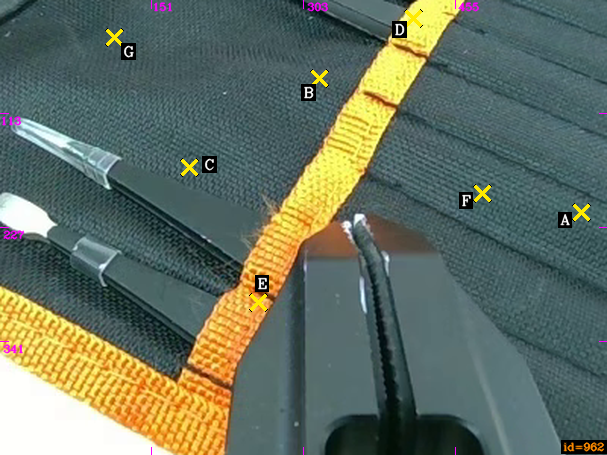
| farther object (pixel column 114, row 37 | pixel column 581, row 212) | pixel column 114, row 37 |
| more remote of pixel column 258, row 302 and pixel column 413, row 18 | pixel column 413, row 18 |
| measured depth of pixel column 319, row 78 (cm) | 13.3 |
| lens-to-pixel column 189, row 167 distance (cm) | 12.2 |
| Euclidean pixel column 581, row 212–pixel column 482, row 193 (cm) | 2.0 |
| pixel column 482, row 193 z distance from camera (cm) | 11.8 |
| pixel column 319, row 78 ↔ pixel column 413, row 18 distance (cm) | 2.9 |
